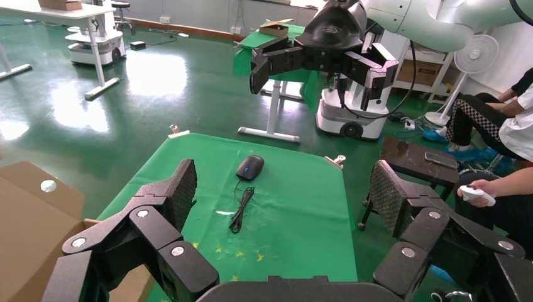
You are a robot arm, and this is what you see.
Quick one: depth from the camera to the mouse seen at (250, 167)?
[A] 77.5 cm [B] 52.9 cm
A
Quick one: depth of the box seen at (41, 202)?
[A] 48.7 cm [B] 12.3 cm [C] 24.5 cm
A
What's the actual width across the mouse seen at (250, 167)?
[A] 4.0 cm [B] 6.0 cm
B
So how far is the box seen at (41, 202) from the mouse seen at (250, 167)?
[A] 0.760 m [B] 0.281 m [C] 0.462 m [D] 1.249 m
C
